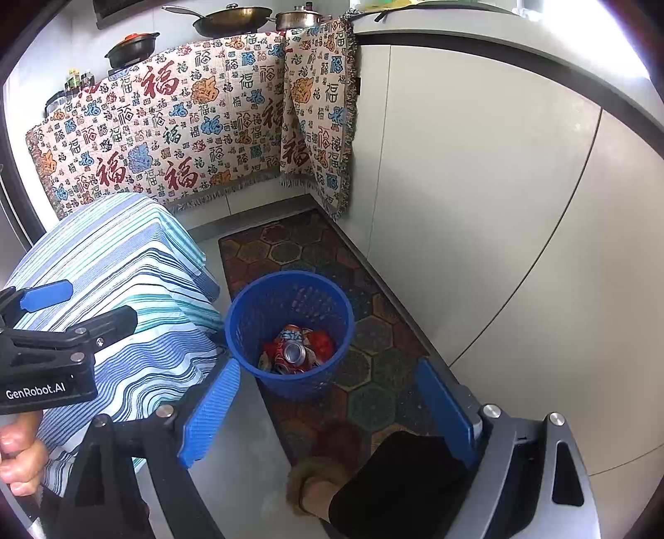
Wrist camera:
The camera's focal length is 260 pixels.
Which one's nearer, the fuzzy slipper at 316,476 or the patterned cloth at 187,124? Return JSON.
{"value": "fuzzy slipper"}

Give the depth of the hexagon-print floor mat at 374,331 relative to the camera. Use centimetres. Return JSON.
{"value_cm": 77}

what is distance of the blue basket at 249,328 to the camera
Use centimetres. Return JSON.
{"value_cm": 58}

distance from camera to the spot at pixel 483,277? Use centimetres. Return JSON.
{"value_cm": 38}

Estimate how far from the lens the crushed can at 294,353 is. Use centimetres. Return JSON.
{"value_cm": 60}

